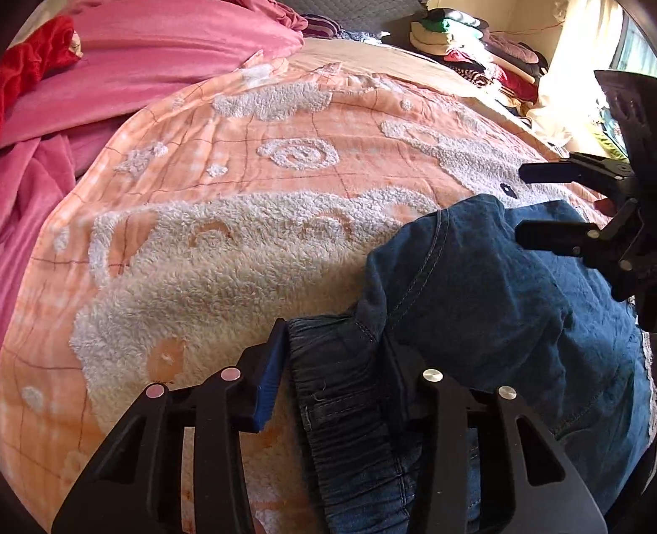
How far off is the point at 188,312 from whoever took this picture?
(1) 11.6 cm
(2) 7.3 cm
1
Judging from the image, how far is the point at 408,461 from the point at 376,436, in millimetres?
18 mm
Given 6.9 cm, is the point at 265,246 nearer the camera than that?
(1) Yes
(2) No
2
